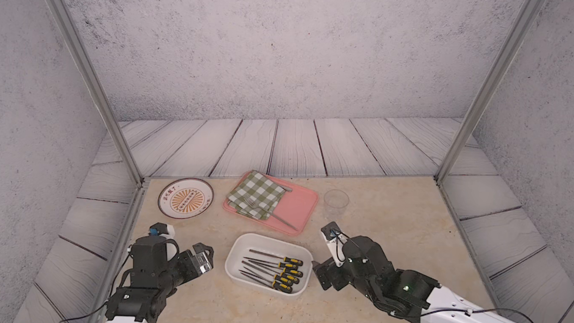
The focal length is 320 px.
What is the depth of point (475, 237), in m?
1.087
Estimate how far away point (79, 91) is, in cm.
91.3
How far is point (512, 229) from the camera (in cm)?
91.7
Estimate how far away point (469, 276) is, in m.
0.979
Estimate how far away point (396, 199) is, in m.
1.178
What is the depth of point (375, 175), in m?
1.275
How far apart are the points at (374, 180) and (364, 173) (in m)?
0.055
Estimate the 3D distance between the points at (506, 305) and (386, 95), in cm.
72.4
